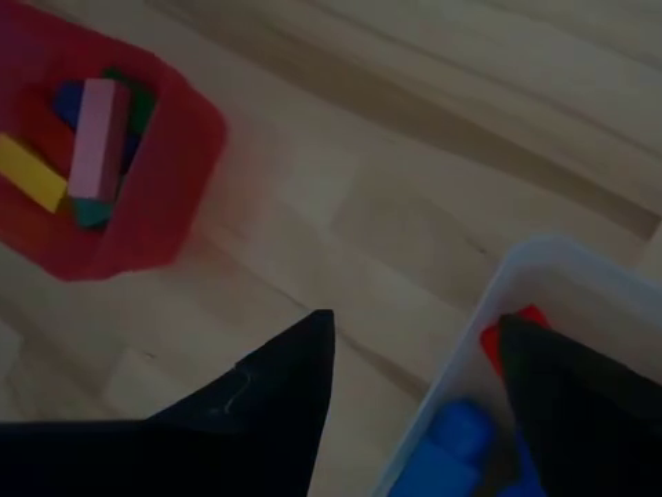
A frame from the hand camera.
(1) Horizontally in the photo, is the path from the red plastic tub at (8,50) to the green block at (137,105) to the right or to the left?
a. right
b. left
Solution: a.
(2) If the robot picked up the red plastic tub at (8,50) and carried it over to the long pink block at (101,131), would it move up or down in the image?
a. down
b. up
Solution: a.
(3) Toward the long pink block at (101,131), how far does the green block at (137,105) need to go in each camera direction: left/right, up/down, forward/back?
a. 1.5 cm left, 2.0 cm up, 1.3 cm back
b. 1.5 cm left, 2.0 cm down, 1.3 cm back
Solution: b.
